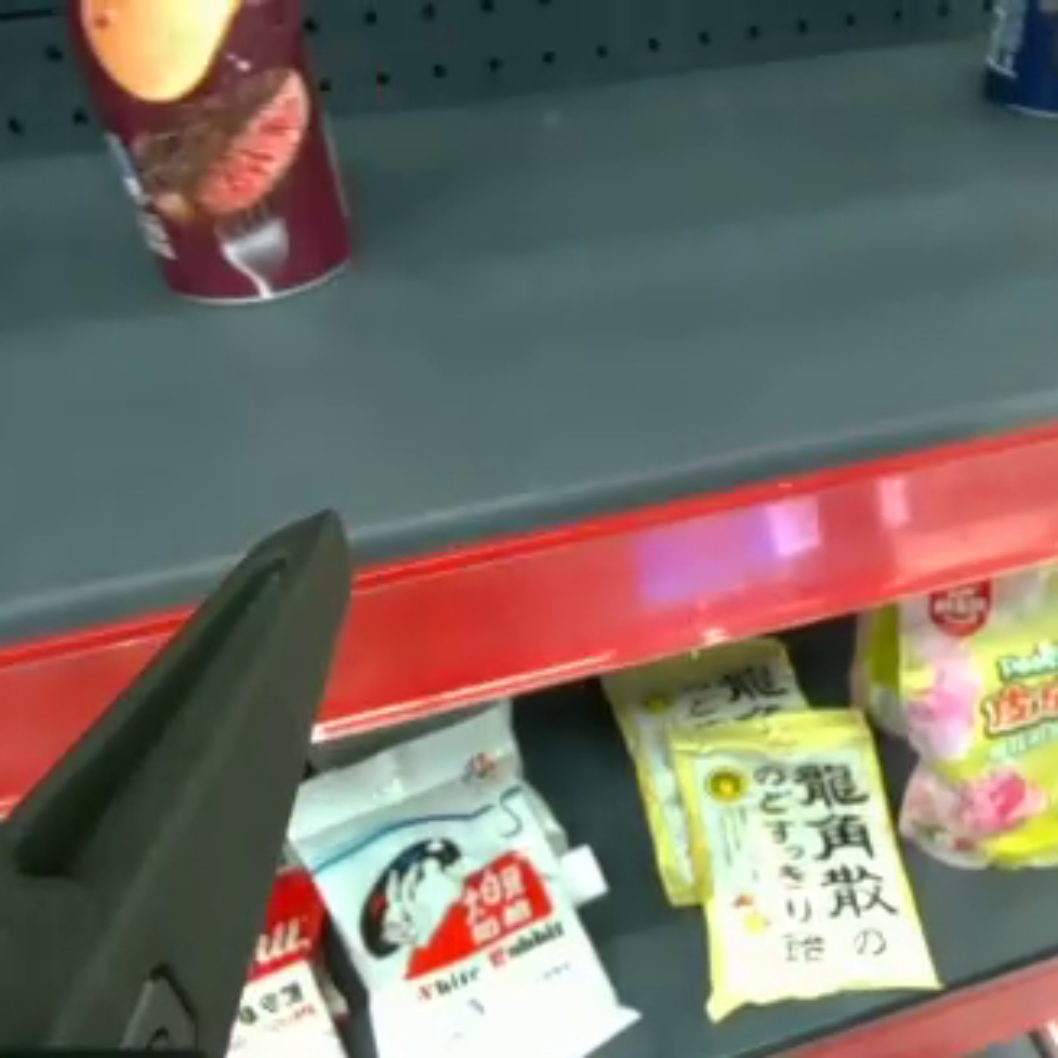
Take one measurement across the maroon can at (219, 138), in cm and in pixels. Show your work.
Real size ≈ 6.2 cm
Endpoints: (117, 161), (320, 116)
Size in pixels = √((320 − 117)² + (161 − 116)²) = 208 px
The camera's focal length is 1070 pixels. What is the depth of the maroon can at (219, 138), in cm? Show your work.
Distance = focal length × real size ÷ size in pixels = 1070 × 6.2 ÷ 208 = 31.9 cm
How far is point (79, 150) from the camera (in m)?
0.446
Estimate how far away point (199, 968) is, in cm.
8.9
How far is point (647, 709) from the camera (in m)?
0.729
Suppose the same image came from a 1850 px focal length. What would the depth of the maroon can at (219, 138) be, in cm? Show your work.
Distance = focal length × real size ÷ size in pixels = 1850 × 6.2 ÷ 208 = 55.1 cm
